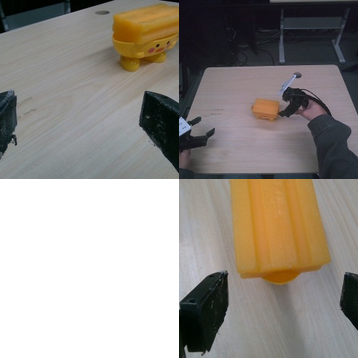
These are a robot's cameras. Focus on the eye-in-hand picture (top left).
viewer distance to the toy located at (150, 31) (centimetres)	26.4
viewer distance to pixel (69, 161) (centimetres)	18.0
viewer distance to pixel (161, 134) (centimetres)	8.8
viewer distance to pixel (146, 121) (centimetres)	9.9
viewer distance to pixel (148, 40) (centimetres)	27.0
